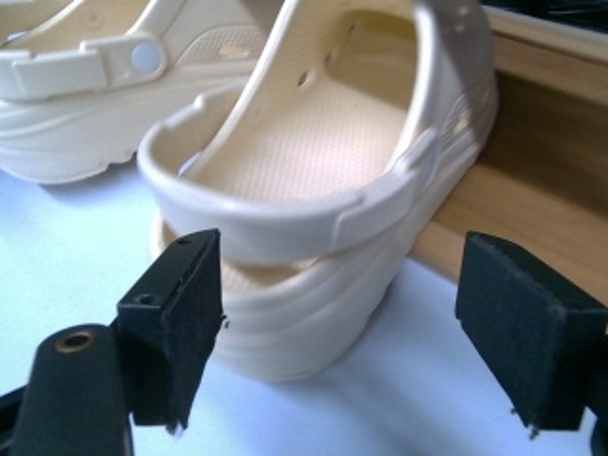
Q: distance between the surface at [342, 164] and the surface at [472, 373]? 11.5 cm
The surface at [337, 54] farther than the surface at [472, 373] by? 6.3 cm
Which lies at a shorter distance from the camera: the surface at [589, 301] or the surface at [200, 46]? The surface at [589, 301]
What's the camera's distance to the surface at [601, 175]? 22.2 cm
